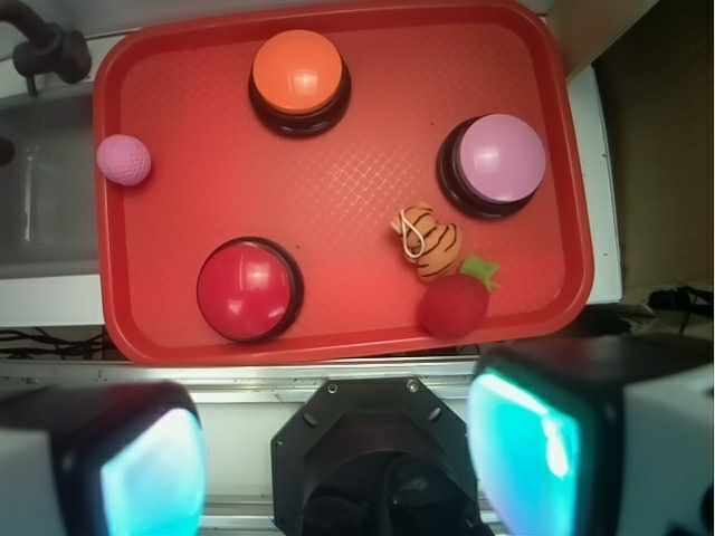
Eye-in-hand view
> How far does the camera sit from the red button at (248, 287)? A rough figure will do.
27cm
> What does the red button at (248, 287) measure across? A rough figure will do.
7cm
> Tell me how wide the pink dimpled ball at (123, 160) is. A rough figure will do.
4cm
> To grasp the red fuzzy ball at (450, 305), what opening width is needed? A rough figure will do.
5cm
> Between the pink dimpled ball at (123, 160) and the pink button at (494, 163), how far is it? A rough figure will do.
29cm
